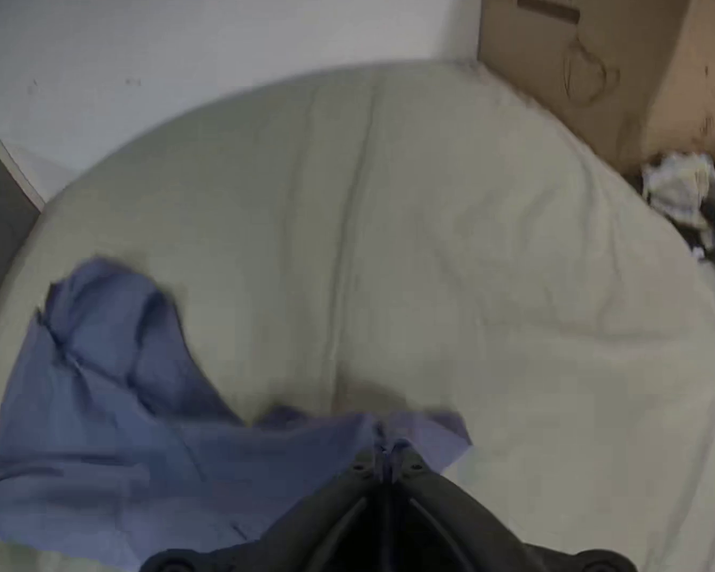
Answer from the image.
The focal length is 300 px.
Of point (191,106) and point (562,386), the one with the larger depth is point (191,106).
Straight-line distance, point (562,386) to point (280,153): 0.42 meters.
From the lens, point (438,454) is about 0.15 meters away.
